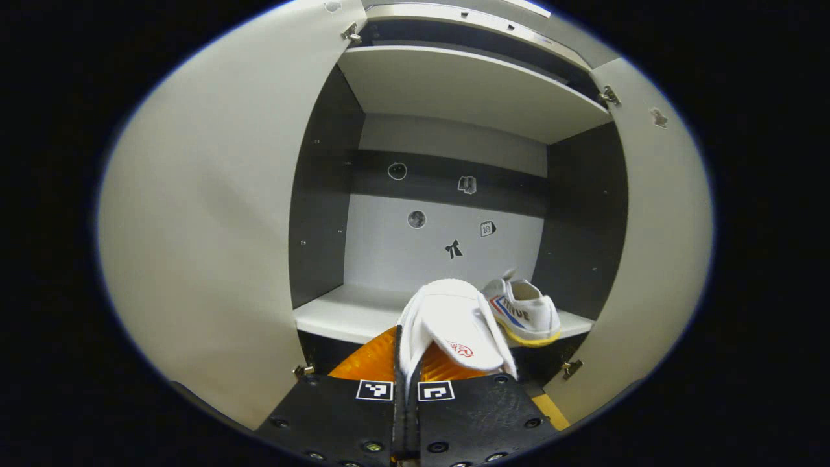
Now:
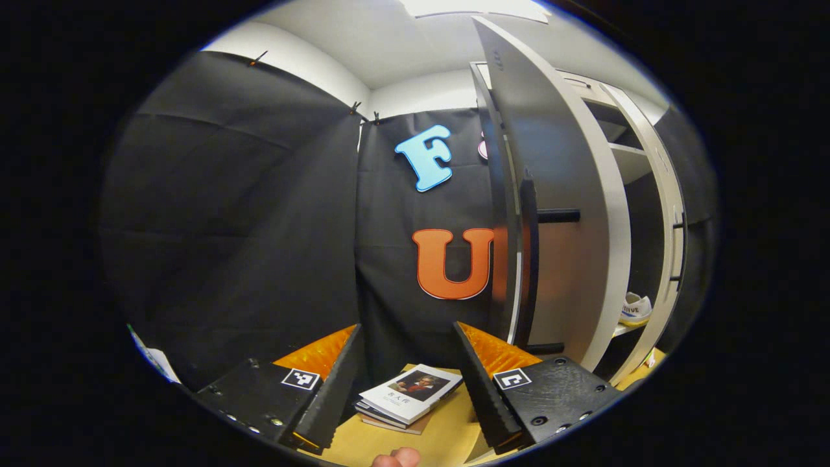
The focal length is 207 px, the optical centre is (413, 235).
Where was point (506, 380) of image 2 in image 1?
on the gripper
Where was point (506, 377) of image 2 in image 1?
on the gripper
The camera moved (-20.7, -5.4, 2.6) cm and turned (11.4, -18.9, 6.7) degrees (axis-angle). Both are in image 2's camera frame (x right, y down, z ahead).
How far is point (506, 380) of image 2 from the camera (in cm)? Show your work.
Match in image 1: it moves with the camera, so can't triangulate
Depth by eye ≈ 6.2 cm
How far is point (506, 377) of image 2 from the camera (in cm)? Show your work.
Match in image 1: it moves with the camera, so can't triangulate
Depth by eye ≈ 6.5 cm
